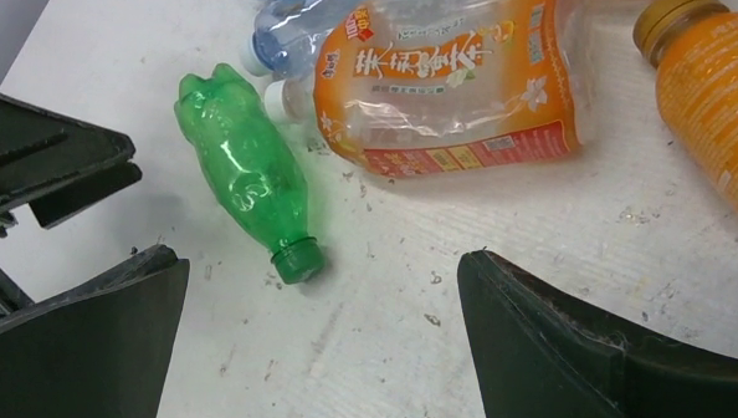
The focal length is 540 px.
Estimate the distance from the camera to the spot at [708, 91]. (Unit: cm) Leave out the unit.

24.2

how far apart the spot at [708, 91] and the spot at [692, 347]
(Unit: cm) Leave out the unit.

20.0

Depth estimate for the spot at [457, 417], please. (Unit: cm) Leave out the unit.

29.6

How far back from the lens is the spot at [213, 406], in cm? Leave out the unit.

35.9

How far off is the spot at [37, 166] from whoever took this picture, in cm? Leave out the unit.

27.7

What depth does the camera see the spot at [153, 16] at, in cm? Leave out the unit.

51.5

